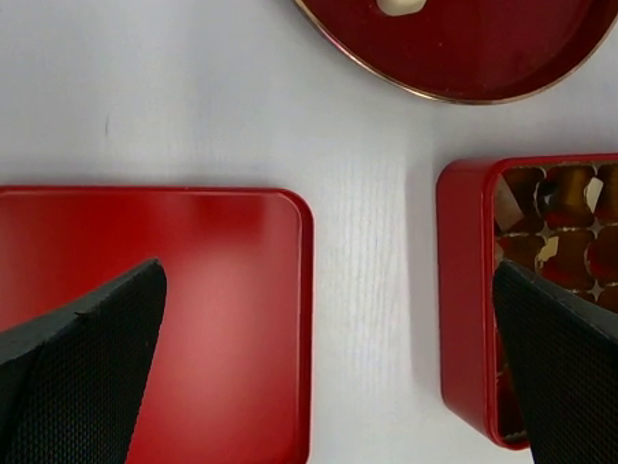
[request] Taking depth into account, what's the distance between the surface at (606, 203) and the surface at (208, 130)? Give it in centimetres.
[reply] ~29.1cm
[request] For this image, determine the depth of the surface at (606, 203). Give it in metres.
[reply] 0.384m or so.
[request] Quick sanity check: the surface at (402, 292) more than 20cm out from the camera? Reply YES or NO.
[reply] YES
